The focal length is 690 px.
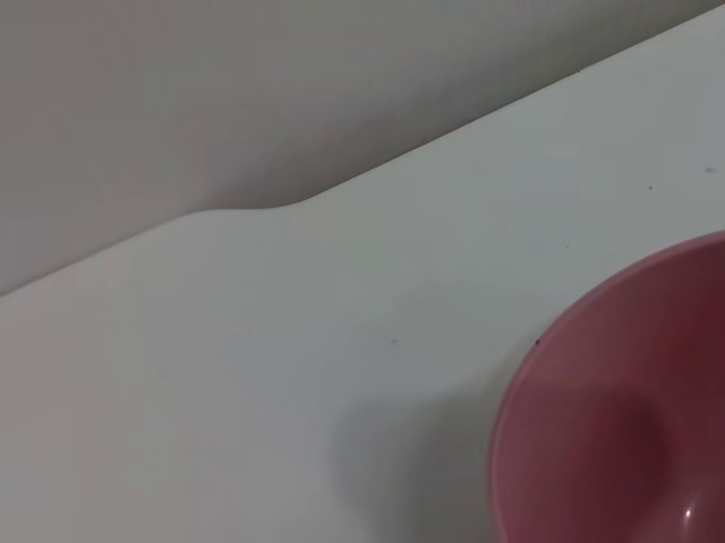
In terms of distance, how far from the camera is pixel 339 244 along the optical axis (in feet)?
0.996

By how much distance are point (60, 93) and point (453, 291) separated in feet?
0.556

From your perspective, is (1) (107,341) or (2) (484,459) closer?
(2) (484,459)

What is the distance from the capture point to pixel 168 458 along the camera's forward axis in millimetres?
260

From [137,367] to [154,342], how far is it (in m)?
0.012

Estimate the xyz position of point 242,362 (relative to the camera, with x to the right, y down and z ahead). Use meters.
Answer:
(-0.045, 0.036, 0.278)

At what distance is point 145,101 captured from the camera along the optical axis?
0.281 m

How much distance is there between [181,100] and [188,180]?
1.77 inches

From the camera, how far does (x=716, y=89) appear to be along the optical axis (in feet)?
1.038

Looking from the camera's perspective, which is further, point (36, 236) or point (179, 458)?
point (36, 236)

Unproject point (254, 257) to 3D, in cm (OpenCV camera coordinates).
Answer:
(-4.5, -0.8, 30.8)

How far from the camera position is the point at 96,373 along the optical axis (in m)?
0.287

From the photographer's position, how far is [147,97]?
0.280 metres

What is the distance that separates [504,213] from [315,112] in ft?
0.330

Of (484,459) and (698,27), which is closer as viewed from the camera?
(484,459)

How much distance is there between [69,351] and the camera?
29.5 cm

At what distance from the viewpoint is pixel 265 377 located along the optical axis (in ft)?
0.894
